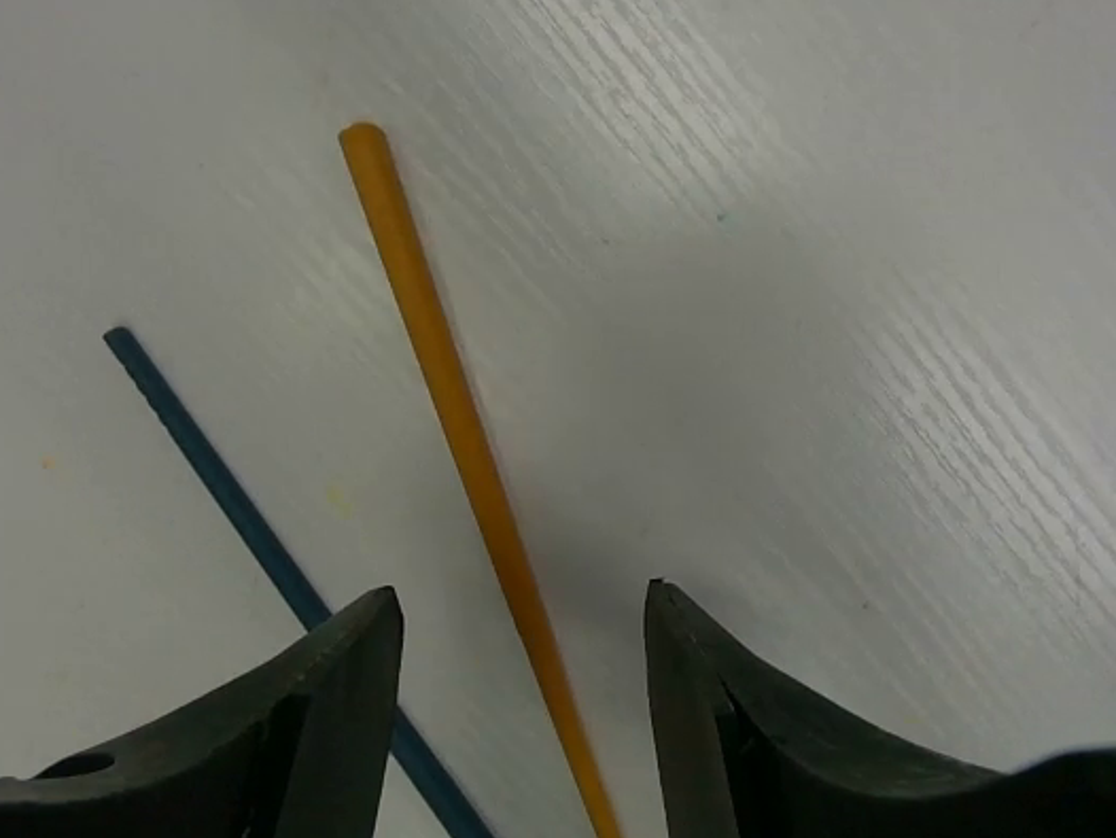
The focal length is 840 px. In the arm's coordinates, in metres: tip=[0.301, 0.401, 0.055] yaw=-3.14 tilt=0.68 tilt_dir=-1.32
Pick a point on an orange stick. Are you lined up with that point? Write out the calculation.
Orange stick: pixel (486, 497)
Spot straight below the gripper: (546, 564)
Gap right in the picture: about -0.011 m
Gap up in the picture: about 0.014 m
Picture right, in the arm's axes = (cos(yaw), sin(yaw)) = (cos(-3.14), sin(-3.14)) = (-1.000, -0.002)
Picture up, in the arm's axes = (-sin(yaw), cos(yaw)) = (0.002, -1.000)
Move = gap right * picture right + gap up * picture up = -0.011 * (-1.000, -0.002) + 0.014 * (0.002, -1.000) = (0.011, -0.014) m
Goal = tip + move = (0.301, 0.401) + (0.011, -0.014) = (0.312, 0.387) m
Distance to move = sqrt(0.011^2 + (-0.014)^2) = 0.018 m
Lined up (within 0.02 m)? 0.018 < 0.02, so yes
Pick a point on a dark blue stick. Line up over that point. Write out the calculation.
Dark blue stick: pixel (189, 431)
Spot straight below the gripper: (546, 564)
Gap right in the picture: about -0.075 m
Gap up in the picture: about 0.027 m
Picture right, in the arm's axes = (cos(yaw), sin(yaw)) = (cos(-3.14), sin(-3.14)) = (-1.000, -0.002)
Picture up, in the arm's axes = (-sin(yaw), cos(yaw)) = (0.002, -1.000)
Move = gap right * picture right + gap up * picture up = -0.075 * (-1.000, -0.002) + 0.027 * (0.002, -1.000) = (0.075, -0.027) m
Goal = tip + move = (0.301, 0.401) + (0.075, -0.027) = (0.376, 0.374) m
Distance to move = sqrt(0.075^2 + (-0.027)^2) = 0.080 m
Lined up to begin with (within 0.02 m)? 0.080 >= 0.02, so no
